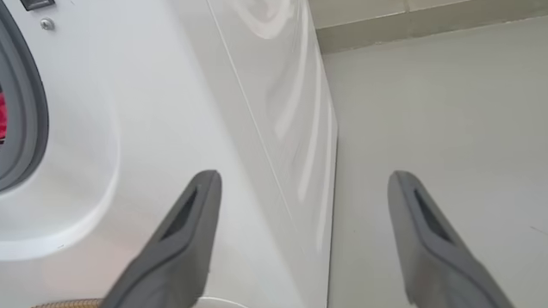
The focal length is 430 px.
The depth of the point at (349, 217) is 655 millimetres.
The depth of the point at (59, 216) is 431 millimetres.
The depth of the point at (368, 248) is 602 millimetres.
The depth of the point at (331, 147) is 713 millimetres.
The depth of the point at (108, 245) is 420 millimetres.
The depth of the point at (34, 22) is 287 millimetres.
